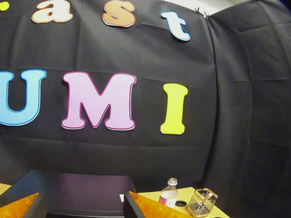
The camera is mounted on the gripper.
Camera distance of pixel 160,27? I need it in mm.
=> I'd say 1007 mm.
For this image, is the black toaster oven at 79,213 less than 100 mm away from the camera?
=> No
I need to know: is the small plastic bottle at 169,192 over 690 mm from the camera?
=> No
Looking at this photo, is pixel 118,183 farther from the camera than pixel 176,161?
=> No
